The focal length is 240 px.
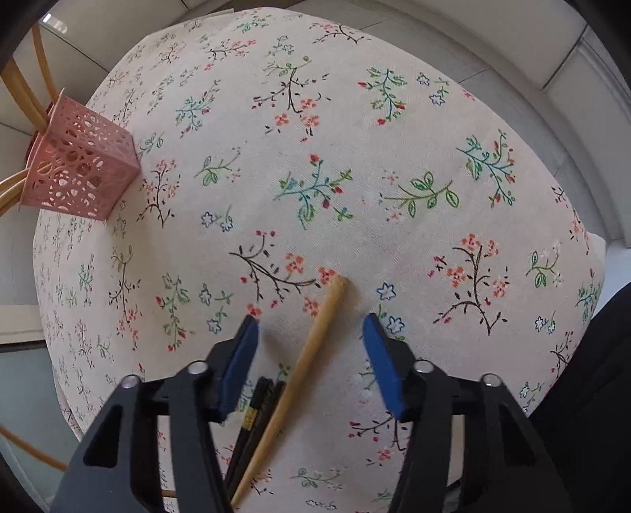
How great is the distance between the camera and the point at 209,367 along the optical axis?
0.254 feet

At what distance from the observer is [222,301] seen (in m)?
0.135

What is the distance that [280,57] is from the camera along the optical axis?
0.141 m

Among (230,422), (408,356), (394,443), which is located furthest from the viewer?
(230,422)

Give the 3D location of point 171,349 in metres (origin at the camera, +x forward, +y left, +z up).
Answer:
(0.142, 0.097, -0.061)

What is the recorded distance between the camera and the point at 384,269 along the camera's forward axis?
0.119 m

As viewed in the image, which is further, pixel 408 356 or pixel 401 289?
pixel 401 289

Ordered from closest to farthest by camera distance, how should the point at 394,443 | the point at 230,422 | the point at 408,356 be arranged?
the point at 408,356, the point at 394,443, the point at 230,422

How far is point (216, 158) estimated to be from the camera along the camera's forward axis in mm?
143

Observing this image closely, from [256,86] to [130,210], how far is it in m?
0.140

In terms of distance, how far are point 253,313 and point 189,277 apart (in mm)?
50

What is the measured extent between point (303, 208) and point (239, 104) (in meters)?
0.097

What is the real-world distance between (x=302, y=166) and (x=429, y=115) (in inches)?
3.43

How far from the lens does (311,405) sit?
0.398 feet

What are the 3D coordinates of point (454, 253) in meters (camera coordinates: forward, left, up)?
(0.112, -0.075, 0.004)

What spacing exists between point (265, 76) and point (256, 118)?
44 millimetres

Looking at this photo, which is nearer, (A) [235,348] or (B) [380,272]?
(A) [235,348]

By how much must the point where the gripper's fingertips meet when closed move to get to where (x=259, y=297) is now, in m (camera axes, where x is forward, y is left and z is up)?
(0.001, 0.029, 0.017)

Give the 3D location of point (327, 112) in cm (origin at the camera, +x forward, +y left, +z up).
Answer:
(13.0, -1.0, 9.2)

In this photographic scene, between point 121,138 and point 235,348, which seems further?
point 121,138

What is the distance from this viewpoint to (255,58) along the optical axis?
14.6 centimetres

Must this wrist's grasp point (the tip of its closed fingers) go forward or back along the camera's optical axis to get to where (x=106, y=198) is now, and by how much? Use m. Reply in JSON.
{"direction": "forward", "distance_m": 0.022}

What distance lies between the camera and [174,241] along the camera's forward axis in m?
0.145

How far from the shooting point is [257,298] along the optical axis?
0.130 m

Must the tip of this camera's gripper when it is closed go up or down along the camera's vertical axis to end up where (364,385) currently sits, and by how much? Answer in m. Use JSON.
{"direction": "down", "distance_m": 0.030}

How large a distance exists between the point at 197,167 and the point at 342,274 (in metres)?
0.120

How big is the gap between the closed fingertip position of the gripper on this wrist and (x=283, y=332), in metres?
0.016
